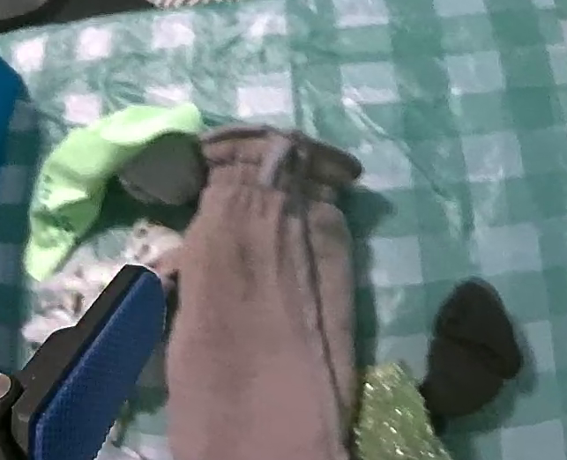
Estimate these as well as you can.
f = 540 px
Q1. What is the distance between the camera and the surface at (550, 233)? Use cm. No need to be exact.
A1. 29

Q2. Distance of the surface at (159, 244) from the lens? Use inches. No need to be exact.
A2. 12

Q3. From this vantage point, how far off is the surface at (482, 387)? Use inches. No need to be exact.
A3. 10

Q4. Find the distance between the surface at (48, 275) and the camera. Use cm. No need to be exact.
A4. 35

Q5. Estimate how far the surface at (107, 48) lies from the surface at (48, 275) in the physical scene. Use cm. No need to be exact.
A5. 17

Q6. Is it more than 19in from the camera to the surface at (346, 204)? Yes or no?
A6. no

